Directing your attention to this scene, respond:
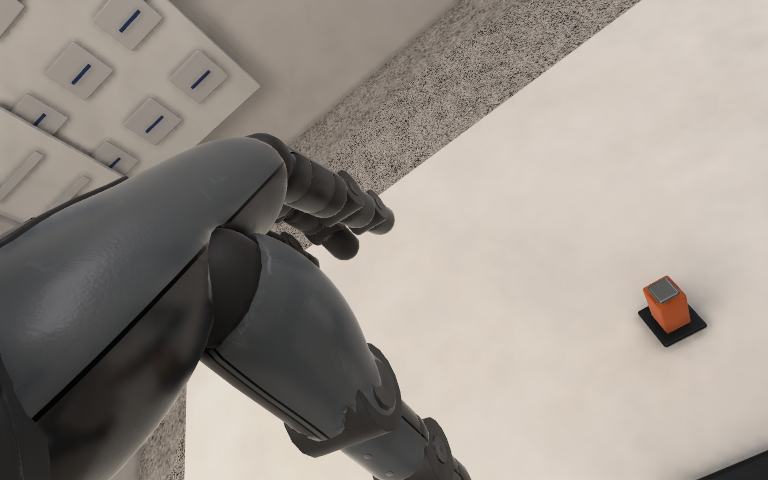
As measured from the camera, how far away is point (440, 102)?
2.107 metres

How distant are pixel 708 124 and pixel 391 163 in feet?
5.211

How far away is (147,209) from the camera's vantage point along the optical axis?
0.247ft

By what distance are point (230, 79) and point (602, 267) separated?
2115mm

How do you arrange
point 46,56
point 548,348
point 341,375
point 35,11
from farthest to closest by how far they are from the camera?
point 46,56
point 35,11
point 548,348
point 341,375

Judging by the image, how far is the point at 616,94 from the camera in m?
0.687

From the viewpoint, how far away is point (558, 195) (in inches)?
26.17

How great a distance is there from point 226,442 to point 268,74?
6.774 feet

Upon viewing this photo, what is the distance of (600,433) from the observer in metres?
0.498

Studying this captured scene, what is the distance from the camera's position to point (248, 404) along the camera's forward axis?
0.836 metres

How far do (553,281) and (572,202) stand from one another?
12.7 cm

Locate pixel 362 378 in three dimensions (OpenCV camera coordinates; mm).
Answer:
(-5, 32, 101)

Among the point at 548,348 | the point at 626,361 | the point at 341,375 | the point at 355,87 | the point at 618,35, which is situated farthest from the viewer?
the point at 355,87

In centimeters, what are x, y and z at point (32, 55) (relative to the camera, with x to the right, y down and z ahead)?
(-152.8, -80.2, 189.0)

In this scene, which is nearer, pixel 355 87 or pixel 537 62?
pixel 537 62

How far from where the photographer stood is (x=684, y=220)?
54.9 centimetres

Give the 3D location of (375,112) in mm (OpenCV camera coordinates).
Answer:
(-46, -697, 2376)

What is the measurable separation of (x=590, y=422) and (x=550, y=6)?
2.012m

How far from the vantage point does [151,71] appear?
2068mm

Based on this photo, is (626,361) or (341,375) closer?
(341,375)

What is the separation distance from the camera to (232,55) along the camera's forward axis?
7.457ft

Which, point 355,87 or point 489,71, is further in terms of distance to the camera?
point 355,87

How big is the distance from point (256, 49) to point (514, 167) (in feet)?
6.536
